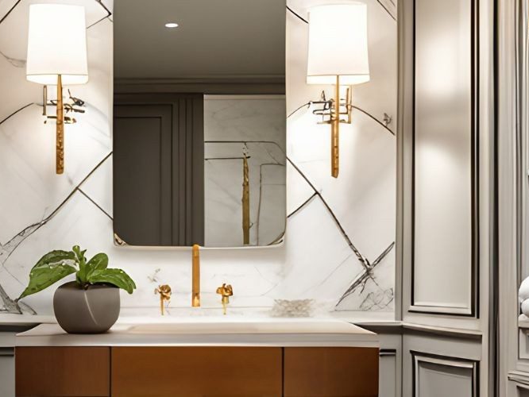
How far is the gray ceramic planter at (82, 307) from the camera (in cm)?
263.1
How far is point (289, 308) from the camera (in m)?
3.04
